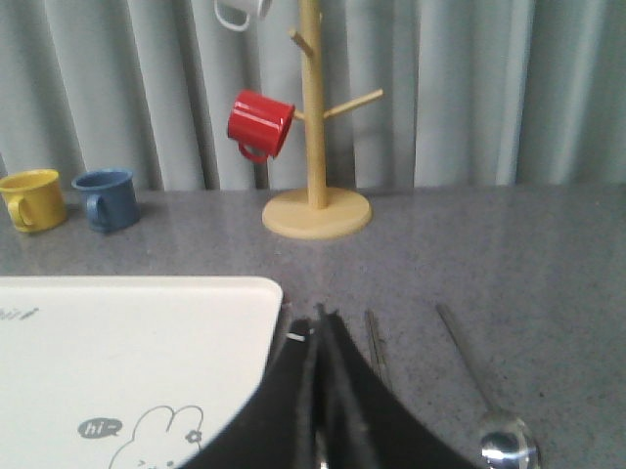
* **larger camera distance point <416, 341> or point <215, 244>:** point <215, 244>
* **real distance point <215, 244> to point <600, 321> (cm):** 41.3
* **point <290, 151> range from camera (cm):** 74.8
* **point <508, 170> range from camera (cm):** 73.0
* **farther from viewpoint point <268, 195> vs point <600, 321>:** point <268, 195>
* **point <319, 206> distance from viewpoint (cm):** 65.3
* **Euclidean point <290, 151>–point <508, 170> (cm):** 33.0
